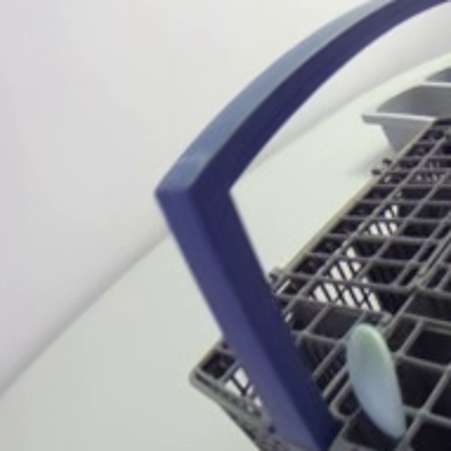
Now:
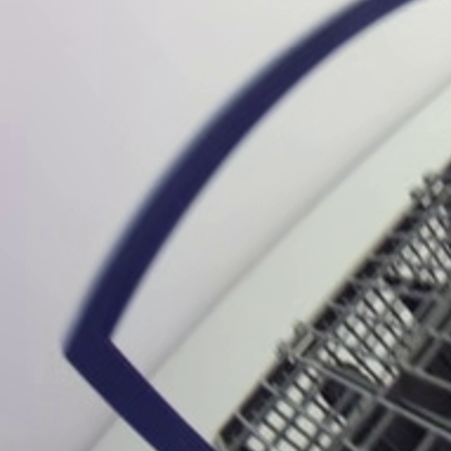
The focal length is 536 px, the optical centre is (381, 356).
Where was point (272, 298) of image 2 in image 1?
[161, 294]
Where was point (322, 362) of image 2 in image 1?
[316, 298]
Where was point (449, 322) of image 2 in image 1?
out of view
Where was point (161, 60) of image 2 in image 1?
[78, 42]
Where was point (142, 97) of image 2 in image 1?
[52, 77]
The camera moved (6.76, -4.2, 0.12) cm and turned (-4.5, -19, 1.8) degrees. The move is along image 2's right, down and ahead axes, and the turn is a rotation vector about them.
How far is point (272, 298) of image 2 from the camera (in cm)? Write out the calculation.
In image 1: (161, 294)
Lens distortion: too large to triangulate
Estimated depth ~ 57.4 cm
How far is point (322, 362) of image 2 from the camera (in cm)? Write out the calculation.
In image 1: (316, 298)
Lens distortion: small
Corrected for the turn = (316, 298) rotated by (4.5, 19, -1.8) degrees = (494, 253)
Shift in x = 494 - 322 = 172 px
Pixels from centre = 494 - 381 = 113 px
Depth = (focal length * move right - pixels from centre * move ahead) / shift = (536 * 6.76 - 113 * 0.12) / 172 = (3623.36 - 13.56) / 172 = 3609.8 / 172 = 21.0 cm
